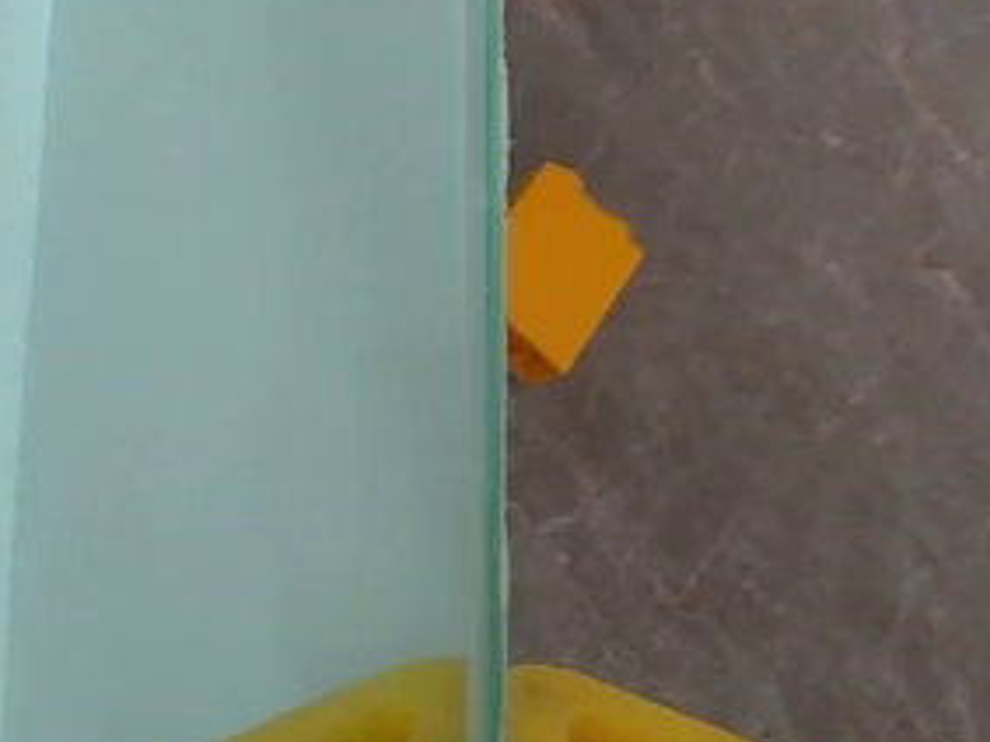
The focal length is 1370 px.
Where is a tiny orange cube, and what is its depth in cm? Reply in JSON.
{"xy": [568, 271], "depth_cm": 30.4}
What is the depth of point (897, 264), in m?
0.380
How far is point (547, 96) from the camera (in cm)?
33.5
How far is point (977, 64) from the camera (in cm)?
42.3
